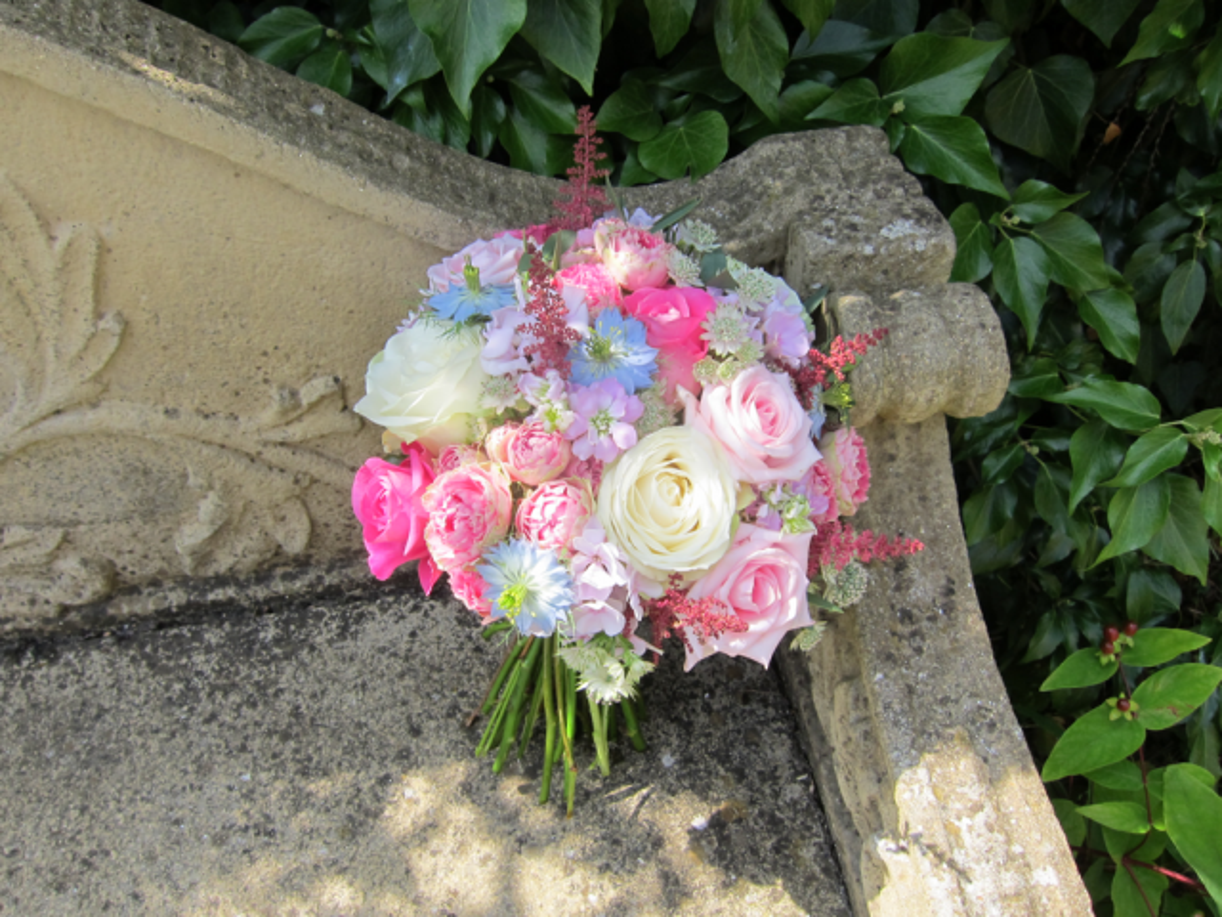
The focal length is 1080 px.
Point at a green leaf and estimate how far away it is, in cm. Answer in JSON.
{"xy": [934, 73], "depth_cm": 68.2}
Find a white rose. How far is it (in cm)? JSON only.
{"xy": [671, 503], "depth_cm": 50.1}
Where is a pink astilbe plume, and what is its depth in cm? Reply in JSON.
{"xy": [583, 178], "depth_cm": 57.9}
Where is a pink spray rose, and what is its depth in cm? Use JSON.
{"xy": [757, 593], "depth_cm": 53.1}
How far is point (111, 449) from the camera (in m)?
0.70
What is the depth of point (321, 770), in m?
0.69
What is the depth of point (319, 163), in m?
0.62
